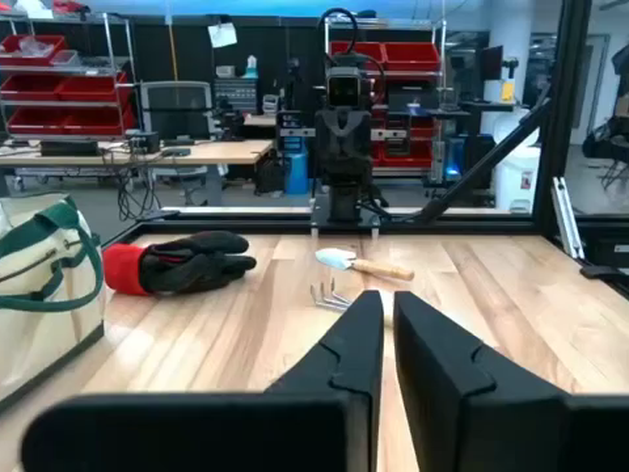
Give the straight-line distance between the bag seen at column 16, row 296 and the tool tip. Around 13.8 in.
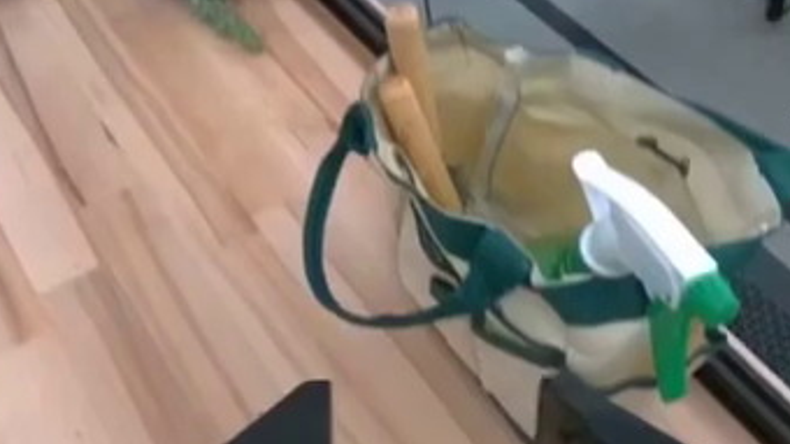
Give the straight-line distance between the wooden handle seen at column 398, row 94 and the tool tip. Around 10.7 in.
